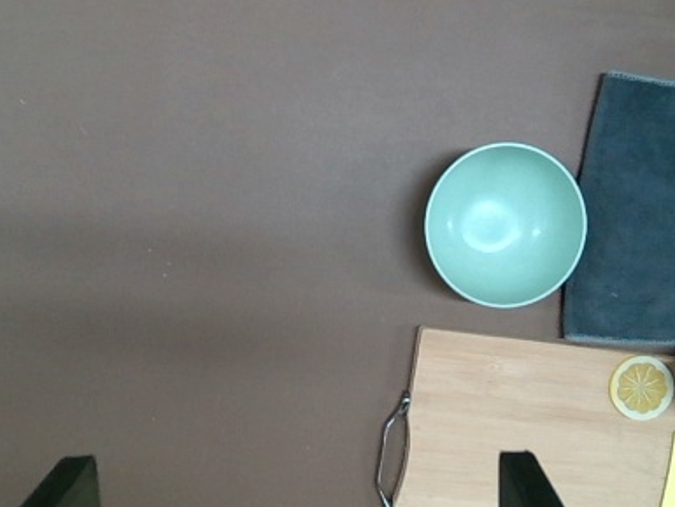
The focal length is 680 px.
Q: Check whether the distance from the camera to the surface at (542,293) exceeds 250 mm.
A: yes
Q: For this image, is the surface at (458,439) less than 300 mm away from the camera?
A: no
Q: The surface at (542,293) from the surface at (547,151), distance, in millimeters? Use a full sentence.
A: In the real scene, the surface at (542,293) and the surface at (547,151) are separated by 130 mm, point to point.
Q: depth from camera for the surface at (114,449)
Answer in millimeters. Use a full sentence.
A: The distance between the lens and the surface at (114,449) is 597 mm.
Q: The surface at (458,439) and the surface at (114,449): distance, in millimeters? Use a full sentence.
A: Taking depth into account, the surface at (458,439) and the surface at (114,449) are 299 mm apart.
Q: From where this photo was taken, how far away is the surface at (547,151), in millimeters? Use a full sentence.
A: Along the camera's viewing axis, the surface at (547,151) is 593 mm out.
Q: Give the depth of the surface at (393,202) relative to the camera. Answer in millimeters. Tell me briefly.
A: The surface at (393,202) sits 589 mm from the camera.
